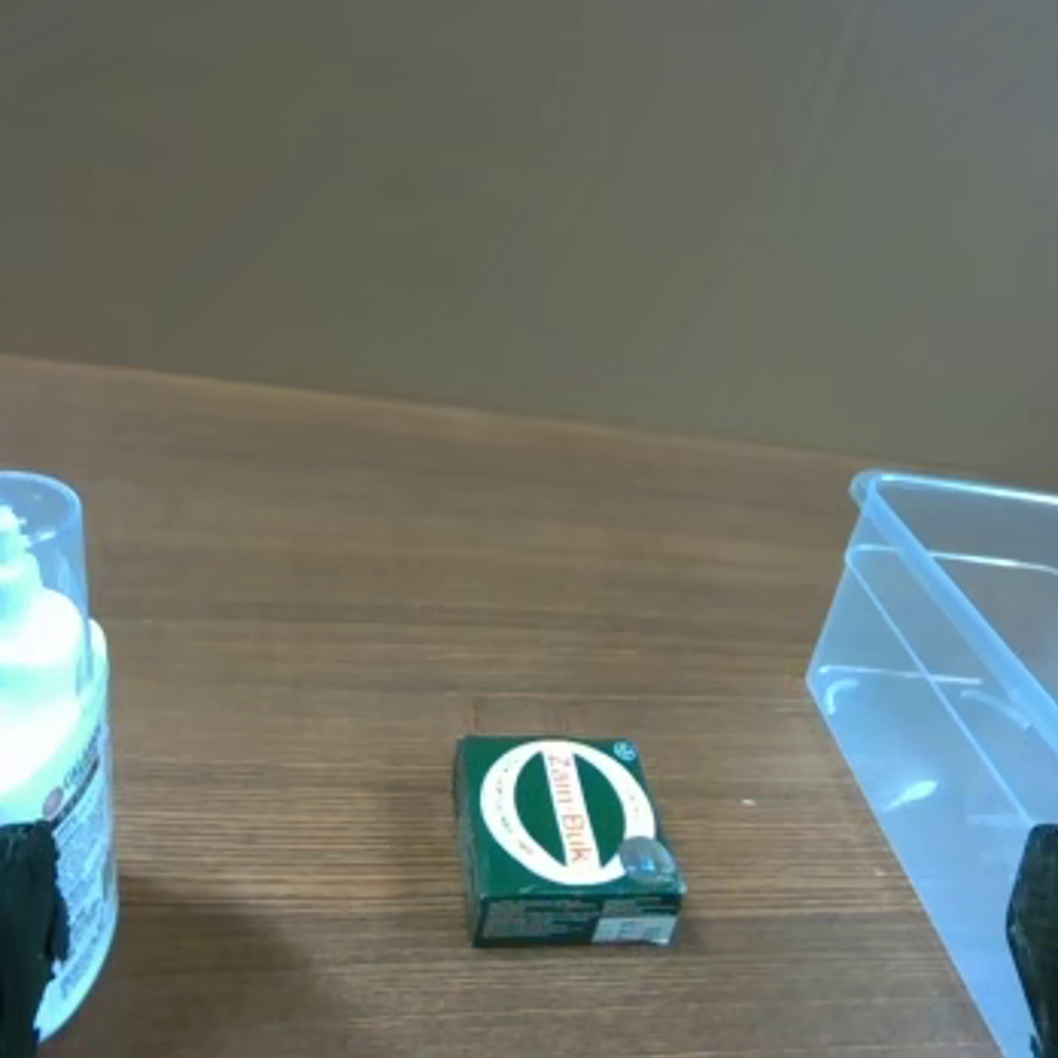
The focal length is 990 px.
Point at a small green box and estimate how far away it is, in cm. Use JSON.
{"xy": [551, 791], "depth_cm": 31.1}
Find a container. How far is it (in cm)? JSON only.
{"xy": [1032, 585], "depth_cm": 42.9}
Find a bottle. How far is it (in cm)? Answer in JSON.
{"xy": [10, 749], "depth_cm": 19.5}
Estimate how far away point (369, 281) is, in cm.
58.0
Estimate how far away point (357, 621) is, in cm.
41.2
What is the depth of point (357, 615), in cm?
41.6
